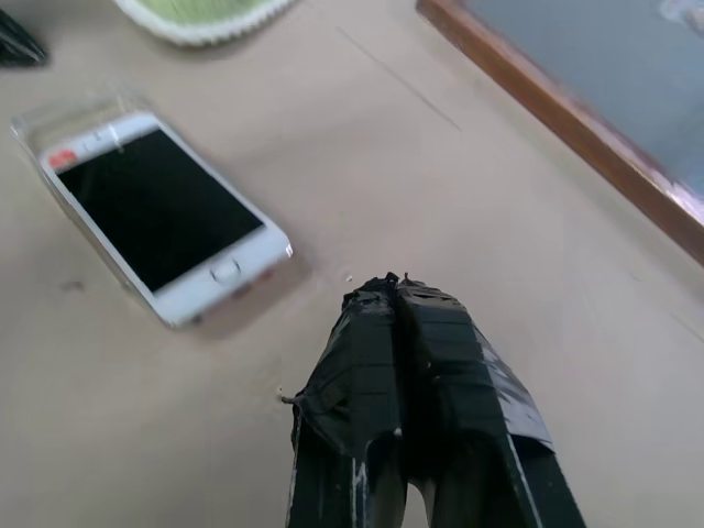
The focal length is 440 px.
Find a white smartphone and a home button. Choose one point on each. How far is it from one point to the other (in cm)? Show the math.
White smartphone: at (209, 257), depth ~ 16.4 cm
Home button: at (226, 272), depth ~ 16.1 cm
Difference across the image ~ 0.9 cm
Depth difference = 16.4 - 16.1 = 0.3 cm
Straight-line distance = sqrt(difference across the image**2 + depth difference**2) = sqrt(0.9**2 + 0.3**2) = 0.9 cm
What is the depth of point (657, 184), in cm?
19.8
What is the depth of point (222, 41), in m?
0.239
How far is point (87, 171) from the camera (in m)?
0.181
